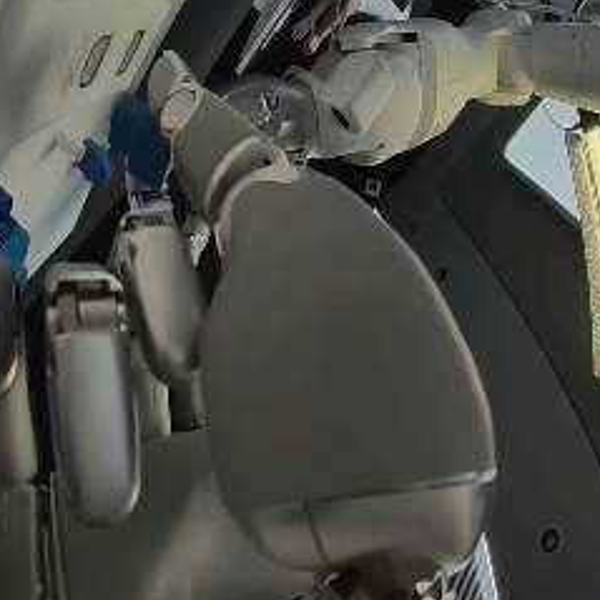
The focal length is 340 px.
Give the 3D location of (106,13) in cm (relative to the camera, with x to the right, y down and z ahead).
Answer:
(-7.3, -9.0, 9.7)

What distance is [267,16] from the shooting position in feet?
4.157

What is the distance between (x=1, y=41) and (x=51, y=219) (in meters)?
0.177

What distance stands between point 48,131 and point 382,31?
29.7cm

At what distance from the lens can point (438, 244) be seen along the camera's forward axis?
95.79 inches

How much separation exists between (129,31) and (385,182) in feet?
10.949

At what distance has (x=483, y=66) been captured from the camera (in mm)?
363

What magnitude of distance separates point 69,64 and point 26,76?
0.026 metres

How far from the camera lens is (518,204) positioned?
6.239ft

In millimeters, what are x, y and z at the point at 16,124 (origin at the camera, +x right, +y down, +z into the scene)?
(-99, -48, 83)

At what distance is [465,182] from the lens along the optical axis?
93.38 inches

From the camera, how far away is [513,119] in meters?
2.120

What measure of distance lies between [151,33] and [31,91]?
10.0cm

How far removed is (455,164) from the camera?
99.67 inches

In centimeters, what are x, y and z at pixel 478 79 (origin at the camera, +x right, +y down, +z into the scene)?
(23.5, -20.6, 36.3)

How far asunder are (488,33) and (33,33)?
1.598 feet

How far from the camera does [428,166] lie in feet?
9.228

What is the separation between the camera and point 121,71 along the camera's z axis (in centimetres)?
15.1
